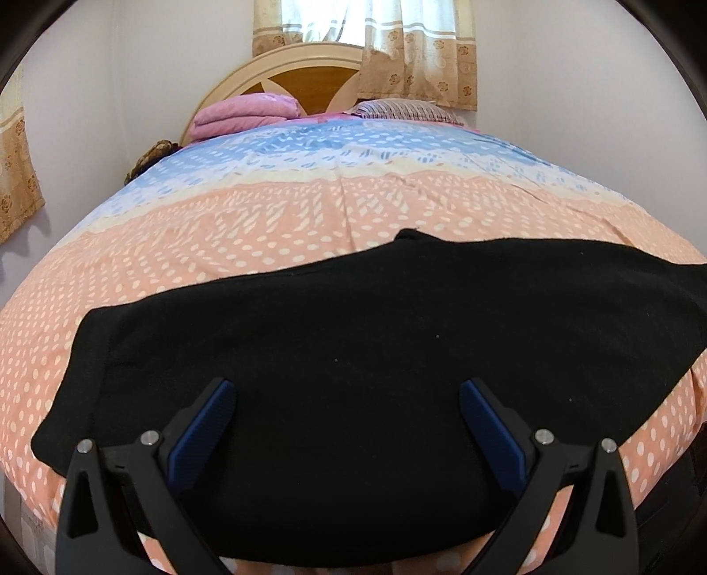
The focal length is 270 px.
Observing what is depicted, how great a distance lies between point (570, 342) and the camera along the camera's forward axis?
0.365ft

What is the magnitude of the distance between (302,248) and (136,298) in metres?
0.155

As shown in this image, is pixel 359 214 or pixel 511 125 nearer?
pixel 359 214

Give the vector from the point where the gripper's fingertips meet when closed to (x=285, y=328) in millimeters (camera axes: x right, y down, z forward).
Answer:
(-29, -22, 0)

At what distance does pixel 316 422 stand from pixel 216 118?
1515 mm

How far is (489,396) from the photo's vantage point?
86 millimetres

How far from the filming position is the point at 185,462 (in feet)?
0.198

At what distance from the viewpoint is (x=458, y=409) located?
0.098m

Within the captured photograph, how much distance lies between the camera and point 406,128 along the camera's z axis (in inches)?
34.15

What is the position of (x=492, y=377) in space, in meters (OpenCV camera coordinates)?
(0.066, 0.033, 0.105)

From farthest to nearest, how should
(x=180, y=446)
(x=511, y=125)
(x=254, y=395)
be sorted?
(x=511, y=125), (x=254, y=395), (x=180, y=446)

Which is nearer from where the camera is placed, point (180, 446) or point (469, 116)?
point (180, 446)

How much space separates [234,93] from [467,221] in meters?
1.828

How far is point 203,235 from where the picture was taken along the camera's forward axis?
0.256 metres

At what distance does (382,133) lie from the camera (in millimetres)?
696

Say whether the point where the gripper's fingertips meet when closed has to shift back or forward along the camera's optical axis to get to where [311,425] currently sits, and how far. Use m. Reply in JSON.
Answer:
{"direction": "back", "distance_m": 0.034}

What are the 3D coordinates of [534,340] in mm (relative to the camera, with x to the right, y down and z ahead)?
(99, 20, 115)

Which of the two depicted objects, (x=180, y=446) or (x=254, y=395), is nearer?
(x=180, y=446)

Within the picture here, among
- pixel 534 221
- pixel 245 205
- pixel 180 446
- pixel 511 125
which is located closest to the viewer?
pixel 180 446

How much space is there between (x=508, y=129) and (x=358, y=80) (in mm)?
1223

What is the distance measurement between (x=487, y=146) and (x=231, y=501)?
3.173 feet

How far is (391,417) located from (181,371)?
0.335 feet

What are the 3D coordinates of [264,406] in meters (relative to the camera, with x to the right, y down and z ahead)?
(-0.033, 0.043, 0.103)

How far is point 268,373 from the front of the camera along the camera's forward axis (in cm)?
11.3

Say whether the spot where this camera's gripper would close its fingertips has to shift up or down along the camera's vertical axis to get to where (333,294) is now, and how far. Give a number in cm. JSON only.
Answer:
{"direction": "up", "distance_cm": 3.9}

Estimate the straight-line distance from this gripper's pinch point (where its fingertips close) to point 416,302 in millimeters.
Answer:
51

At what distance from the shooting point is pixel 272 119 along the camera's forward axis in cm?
108.8
